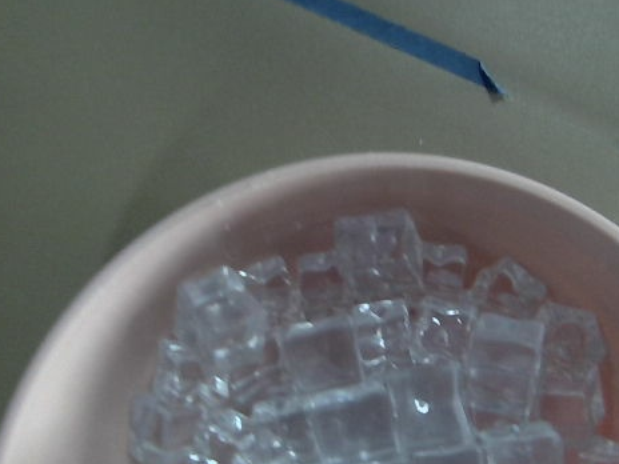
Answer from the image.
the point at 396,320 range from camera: 193 millimeters
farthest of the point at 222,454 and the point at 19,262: the point at 19,262
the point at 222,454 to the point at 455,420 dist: 73 millimeters
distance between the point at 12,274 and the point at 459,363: 183 millimeters
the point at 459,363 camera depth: 190 millimeters
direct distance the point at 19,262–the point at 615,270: 224 millimeters
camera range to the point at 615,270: 165 millimeters
